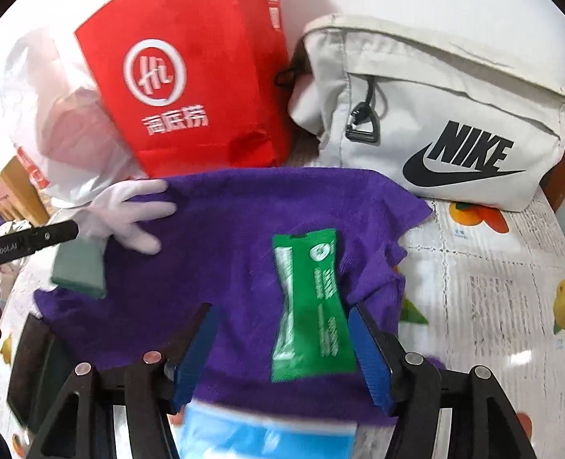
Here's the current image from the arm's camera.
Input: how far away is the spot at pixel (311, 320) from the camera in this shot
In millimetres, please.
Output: Close to 165 mm.
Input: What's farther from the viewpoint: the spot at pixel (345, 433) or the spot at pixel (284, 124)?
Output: The spot at pixel (284, 124) is more distant.
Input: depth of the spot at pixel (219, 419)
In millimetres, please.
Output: I'd estimate 96 mm.
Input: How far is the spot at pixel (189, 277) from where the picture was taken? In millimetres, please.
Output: Maybe 219 mm.
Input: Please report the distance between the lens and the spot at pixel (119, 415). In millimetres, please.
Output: 141 mm or so.
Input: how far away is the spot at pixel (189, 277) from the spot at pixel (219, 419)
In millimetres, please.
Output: Best guess: 143 mm.
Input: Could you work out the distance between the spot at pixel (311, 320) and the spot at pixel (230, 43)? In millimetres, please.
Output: Straight line: 243 mm.
